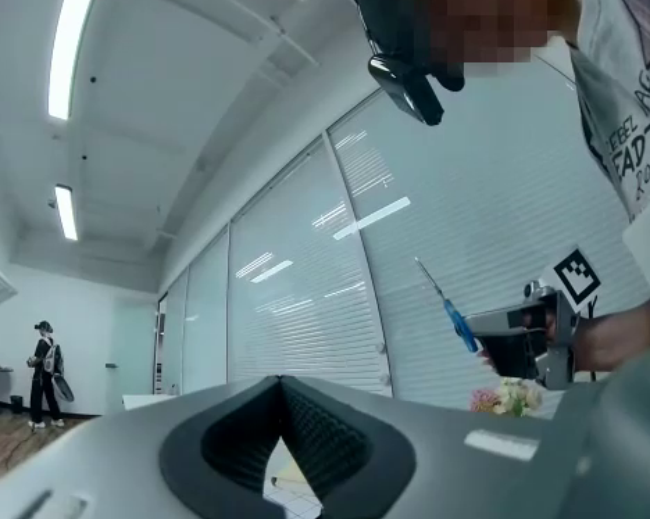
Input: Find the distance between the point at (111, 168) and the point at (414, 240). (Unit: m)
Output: 3.34 metres
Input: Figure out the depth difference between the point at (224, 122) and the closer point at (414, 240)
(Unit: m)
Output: 1.18 metres
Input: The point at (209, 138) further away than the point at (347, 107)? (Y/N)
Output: Y
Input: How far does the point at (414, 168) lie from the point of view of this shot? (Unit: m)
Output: 0.80 metres
